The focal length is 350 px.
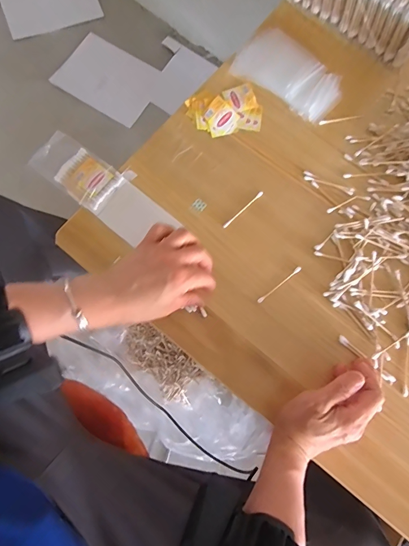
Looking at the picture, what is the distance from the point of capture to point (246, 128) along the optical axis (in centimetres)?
49.3

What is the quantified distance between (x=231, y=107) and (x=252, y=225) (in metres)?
0.175

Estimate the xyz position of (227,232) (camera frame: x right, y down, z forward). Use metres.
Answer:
(0.030, -0.054, 0.461)

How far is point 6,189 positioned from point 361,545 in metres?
1.138

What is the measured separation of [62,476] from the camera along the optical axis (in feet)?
1.297

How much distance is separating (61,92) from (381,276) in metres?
1.067

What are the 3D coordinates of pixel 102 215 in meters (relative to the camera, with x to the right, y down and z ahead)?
(-0.133, -0.075, 0.462)

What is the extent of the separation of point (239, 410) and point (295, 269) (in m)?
0.511

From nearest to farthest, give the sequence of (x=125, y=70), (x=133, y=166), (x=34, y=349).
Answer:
(x=34, y=349) < (x=133, y=166) < (x=125, y=70)

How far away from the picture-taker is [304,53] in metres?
0.507

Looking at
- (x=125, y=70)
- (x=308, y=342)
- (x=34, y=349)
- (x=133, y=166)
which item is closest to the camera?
(x=34, y=349)

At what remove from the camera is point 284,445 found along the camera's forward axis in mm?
356

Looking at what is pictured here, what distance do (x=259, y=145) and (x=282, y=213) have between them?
0.343 feet

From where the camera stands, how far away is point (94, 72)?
1087 millimetres

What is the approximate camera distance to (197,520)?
309 millimetres

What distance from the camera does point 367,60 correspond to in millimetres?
538

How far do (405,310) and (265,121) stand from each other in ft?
1.039

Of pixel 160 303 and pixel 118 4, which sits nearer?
pixel 160 303

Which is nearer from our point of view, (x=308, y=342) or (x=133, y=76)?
(x=308, y=342)

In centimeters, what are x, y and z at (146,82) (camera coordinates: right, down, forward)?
(-17.9, -59.0, 109.1)

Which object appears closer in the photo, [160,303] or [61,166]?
[160,303]

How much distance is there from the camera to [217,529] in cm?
30.3

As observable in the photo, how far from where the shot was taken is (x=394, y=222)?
0.470 metres
